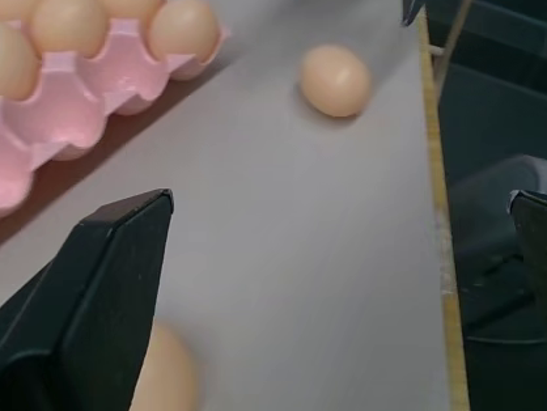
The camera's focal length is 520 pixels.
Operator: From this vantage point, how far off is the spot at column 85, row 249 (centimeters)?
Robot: 7cm
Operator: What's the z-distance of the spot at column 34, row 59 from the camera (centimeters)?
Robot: 27cm
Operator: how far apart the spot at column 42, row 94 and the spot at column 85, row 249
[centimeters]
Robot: 22cm
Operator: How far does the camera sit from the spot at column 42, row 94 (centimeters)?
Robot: 26cm
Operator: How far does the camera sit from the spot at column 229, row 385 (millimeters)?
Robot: 211mm
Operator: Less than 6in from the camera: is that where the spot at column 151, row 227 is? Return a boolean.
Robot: true
